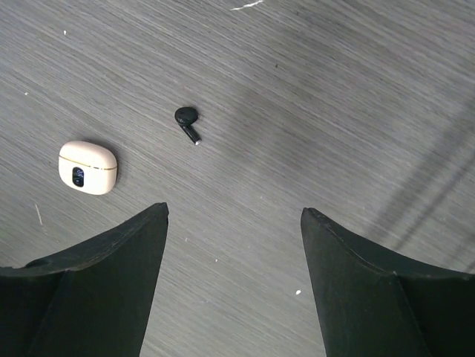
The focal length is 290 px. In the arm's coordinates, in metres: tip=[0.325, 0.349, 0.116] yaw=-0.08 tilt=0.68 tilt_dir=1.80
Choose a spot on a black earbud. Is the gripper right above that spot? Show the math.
Black earbud: at (185, 115)
Spot straight below the gripper: (262, 173)
Gap right in the picture ≈ -0.062 m
Gap up in the picture ≈ 0.046 m
Picture right, in the arm's axes = (cos(yaw), sin(yaw)) = (cos(-0.08), sin(-0.08)) = (0.997, -0.080)
Picture up, in the arm's axes = (-sin(yaw), cos(yaw)) = (0.080, 0.997)
Move = gap right * picture right + gap up * picture up = -0.062 * (0.997, -0.080) + 0.046 * (0.080, 0.997) = (-0.058, 0.051) m
Target = tip + move = (0.325, 0.349) + (-0.058, 0.051) = (0.267, 0.400) m
Distance to move = sqrt((-0.058)^2 + 0.051^2) = 0.077 m
Lined up (within 0.02 m)? 0.077 >= 0.02, so no
